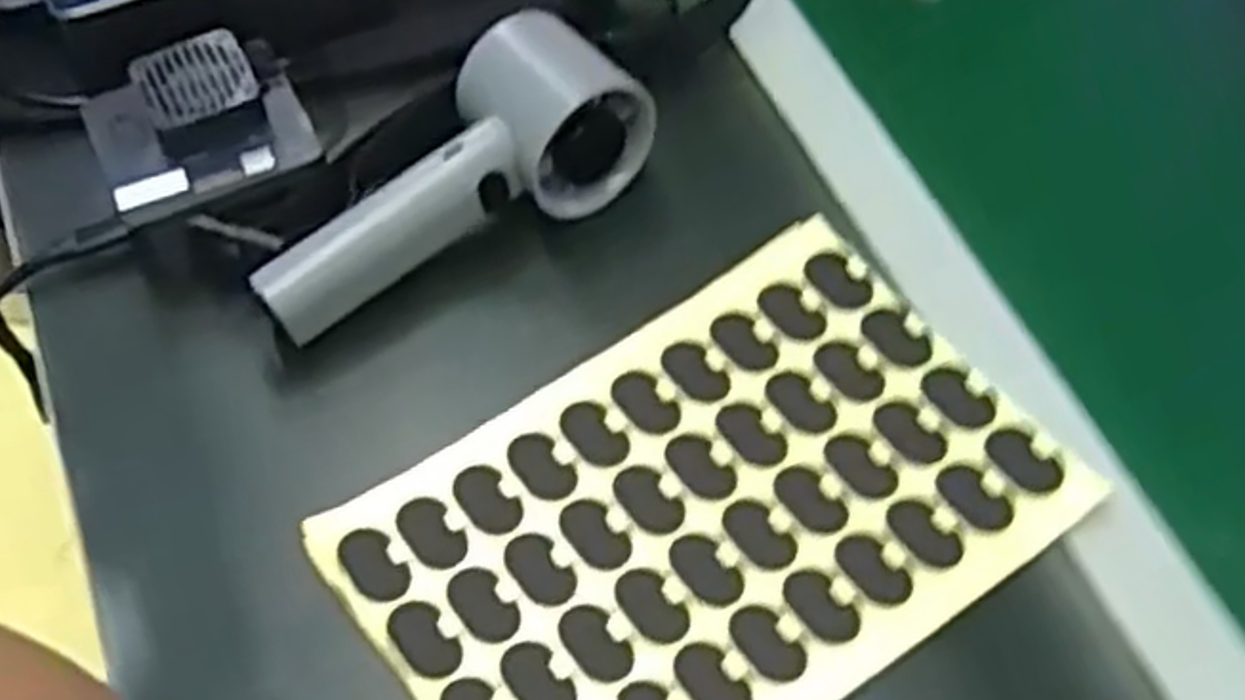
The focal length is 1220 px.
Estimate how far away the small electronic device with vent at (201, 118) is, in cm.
46.2
